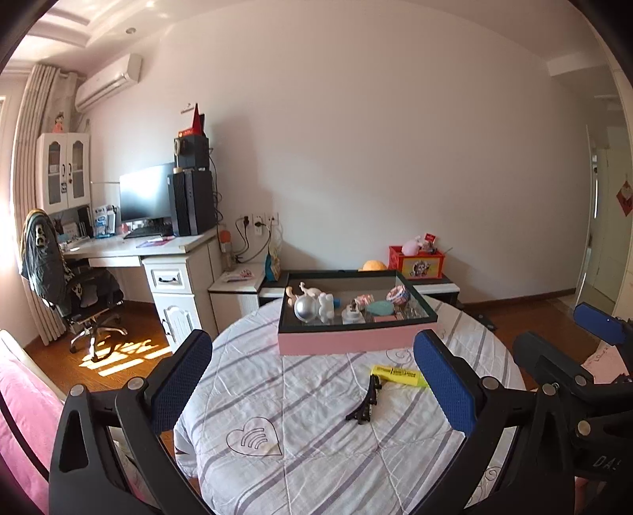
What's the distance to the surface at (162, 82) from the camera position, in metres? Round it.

1.3m.

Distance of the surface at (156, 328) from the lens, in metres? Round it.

1.6m.

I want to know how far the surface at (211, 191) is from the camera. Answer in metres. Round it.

1.4m.

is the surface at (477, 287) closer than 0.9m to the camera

Nope.

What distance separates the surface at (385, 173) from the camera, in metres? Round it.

1.5m.

